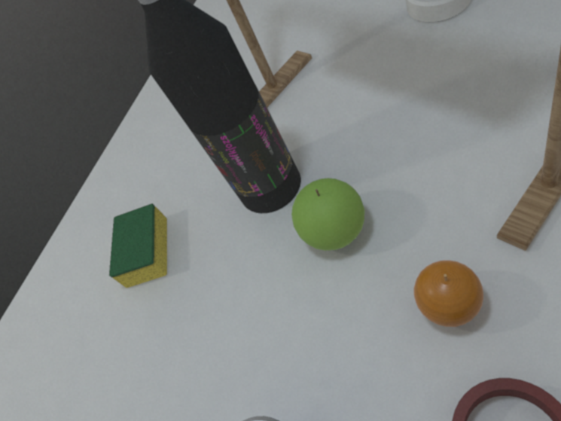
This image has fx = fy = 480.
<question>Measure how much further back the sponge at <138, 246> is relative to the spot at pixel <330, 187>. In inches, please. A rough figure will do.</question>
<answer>Approx. 4in.</answer>
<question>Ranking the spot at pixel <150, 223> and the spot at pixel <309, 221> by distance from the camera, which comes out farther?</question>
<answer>The spot at pixel <150, 223>.</answer>
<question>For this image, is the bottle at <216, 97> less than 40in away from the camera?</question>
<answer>Yep.</answer>
